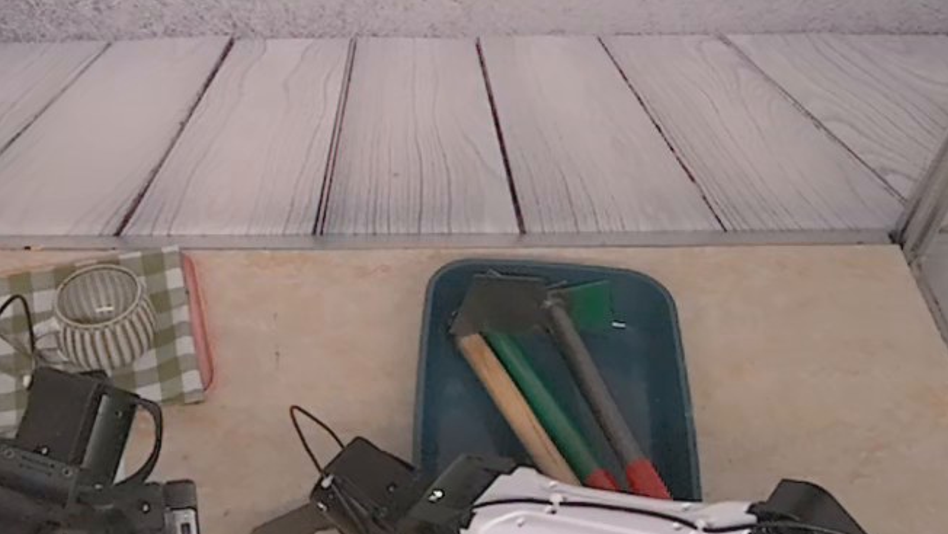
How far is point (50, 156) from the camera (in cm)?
118.7
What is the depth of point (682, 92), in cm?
113.2
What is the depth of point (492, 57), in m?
1.10
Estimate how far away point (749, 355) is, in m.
1.13
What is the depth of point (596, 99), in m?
1.14
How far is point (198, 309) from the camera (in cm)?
116.8
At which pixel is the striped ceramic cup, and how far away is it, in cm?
(105, 320), 106.2 cm
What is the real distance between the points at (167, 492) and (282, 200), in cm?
55.7
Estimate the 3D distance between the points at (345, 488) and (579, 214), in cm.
61.1
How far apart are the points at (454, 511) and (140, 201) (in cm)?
67.6
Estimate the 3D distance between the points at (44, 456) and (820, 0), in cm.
85.5
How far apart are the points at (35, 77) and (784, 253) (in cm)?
83.5
